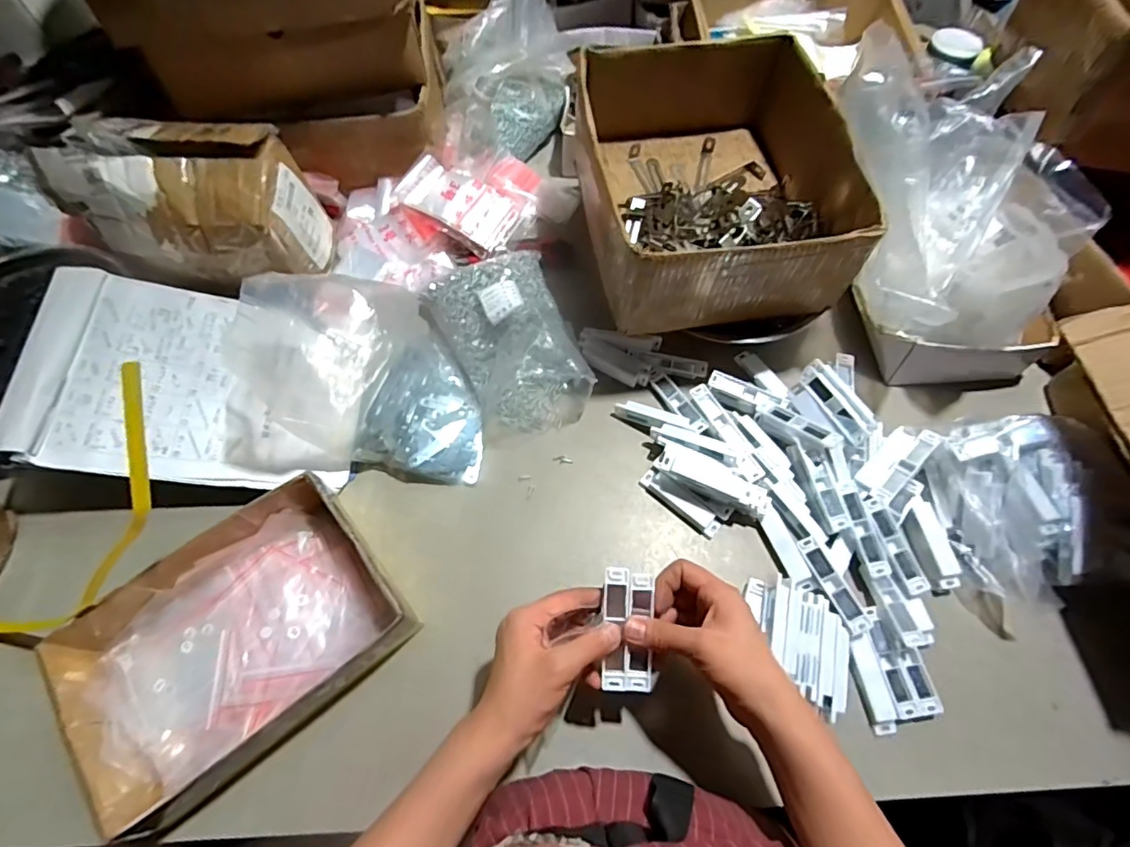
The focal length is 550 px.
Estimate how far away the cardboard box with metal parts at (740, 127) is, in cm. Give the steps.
Edge pixels: (581, 203), (879, 205)
Actual span ≈ 33.5 cm
Apparent span = √((879 - 581)² + (205 - 203)²) = 298 px
Distance = focal length × actual span / apparent span = 550 × 33.5 / 298 = 61.8 cm
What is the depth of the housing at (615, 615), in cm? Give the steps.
Edge pixels: (617, 567), (610, 691)
Actual span ≈ 9.9 cm
Apparent span = √((617 - 610)² + (691 - 567)²) = 124 px
Distance = focal length × actual span / apparent span = 550 × 9.9 / 124 = 43.9 cm
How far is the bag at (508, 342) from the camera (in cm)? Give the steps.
Edge pixels: (478, 261), (555, 429)
Actual span ≈ 21.1 cm
Apparent span = √((555 - 478)² + (429 - 261)²) = 185 px
Distance = focal length × actual span / apparent span = 550 × 21.1 / 185 = 62.7 cm
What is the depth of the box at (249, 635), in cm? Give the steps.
Edge pixels: (71, 758), (372, 554)
Actual span ≈ 32.3 cm
Apparent span = √((372 - 71)² + (758 - 554)²) = 364 px
Distance = focal length × actual span / apparent span = 550 × 32.3 / 364 = 48.8 cm
